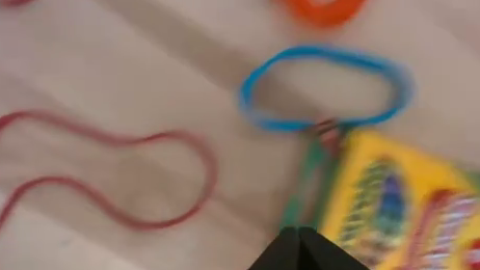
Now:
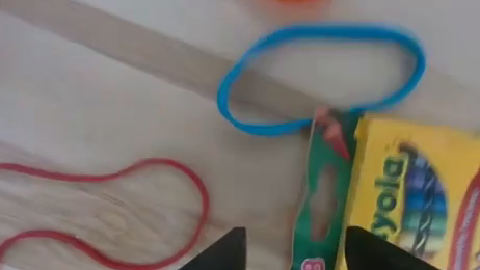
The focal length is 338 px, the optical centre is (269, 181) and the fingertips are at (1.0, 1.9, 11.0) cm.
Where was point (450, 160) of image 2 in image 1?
[417, 176]
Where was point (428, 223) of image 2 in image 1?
[390, 224]
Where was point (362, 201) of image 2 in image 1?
[340, 198]
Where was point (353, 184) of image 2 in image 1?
[335, 182]
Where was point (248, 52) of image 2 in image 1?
[271, 60]
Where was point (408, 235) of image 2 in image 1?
[374, 230]
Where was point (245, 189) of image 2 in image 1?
[247, 171]
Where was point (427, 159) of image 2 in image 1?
[399, 172]
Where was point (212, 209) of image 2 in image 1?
[217, 184]
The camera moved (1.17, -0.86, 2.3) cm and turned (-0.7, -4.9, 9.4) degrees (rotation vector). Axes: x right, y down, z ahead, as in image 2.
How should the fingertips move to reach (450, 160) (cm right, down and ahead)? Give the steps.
Same point in image 1: (417, 176)
Lens distortion: small
Without the rotation = (417, 176) rotated by (0.7, 4.9, -9.4) degrees = (450, 144)
Parallax in y = 144 - 160 = -16 px
Pixels from centre = 144 - 181 = -37 px
Depth = (focal length * move down - pixels from centre * move ahead) / parallax = (338 * (-0.86) - (-37) * 2.3) / (-16) = (-290.68 - (-85.1)) / (-16) = -205.58 / (-16) = 12.8 cm
Right of the camera = (x - centre x) * depth / focal length = (450 - 269) * 12.8 / 338 = 6.9 cm
Down from the camera = (y - centre y) * depth / focal length = (160 - 181) * 12.8 / 338 = -0.8 cm
Offset = (right, down, depth) - fingertips = (6.9, -0.8, 12.8) - (1.0, 1.9, 11.0) = (5.9, -2.7, 1.8) cm
Between the fingers? no
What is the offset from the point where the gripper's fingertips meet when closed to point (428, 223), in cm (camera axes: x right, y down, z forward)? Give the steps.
Same point in image 1: (390, 224)
Lens distortion: small
Without the rotation = (390, 224) rotated by (0.7, 4.9, -9.4) degrees = (429, 198)
Parallax in y = 198 - 223 = -25 px
Pixels from centre = 198 - 181 = 17 px
Depth = (focal length * move down - pixels from centre * move ahead) / parallax = (338 * (-0.86) - 17 * 2.3) / (-25) = (-290.68 - 39.1) / (-25) = -329.78 / (-25) = 13.2 cm
Right of the camera = (x - centre x) * depth / focal length = (428 - 269) * 13.2 / 338 = 6.2 cm
Down from the camera = (y - centre y) * depth / focal length = (223 - 181) * 13.2 / 338 = 1.6 cm
Offset = (right, down, depth) - fingertips = (6.2, 1.6, 13.2) - (1.0, 1.9, 11.0) = (5.2, -0.3, 2.2) cm
Between the fingers? no
